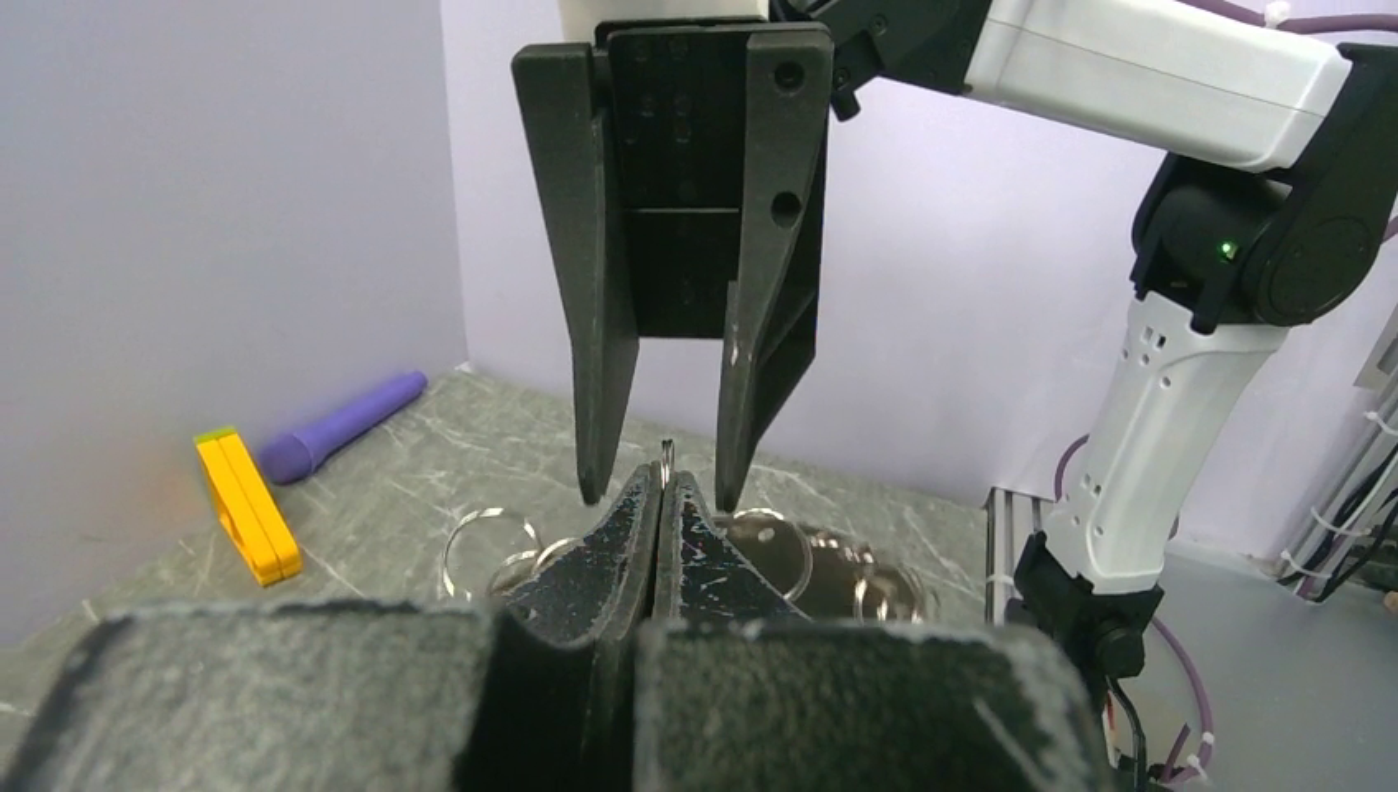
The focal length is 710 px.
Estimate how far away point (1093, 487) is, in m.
0.458
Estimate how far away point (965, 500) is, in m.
0.837
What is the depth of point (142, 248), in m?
0.561
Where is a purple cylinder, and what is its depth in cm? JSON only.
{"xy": [299, 452], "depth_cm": 71.5}
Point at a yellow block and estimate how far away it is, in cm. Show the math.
Pixel: (244, 507)
Edges: (207, 434), (281, 578)
Size in pixels = √((281 − 207)² + (578 − 434)²) = 162 px
Actual size ≈ 14.3 cm
Depth = focal length × actual size ÷ size in pixels = 710 × 14.3 ÷ 162 = 62.7 cm
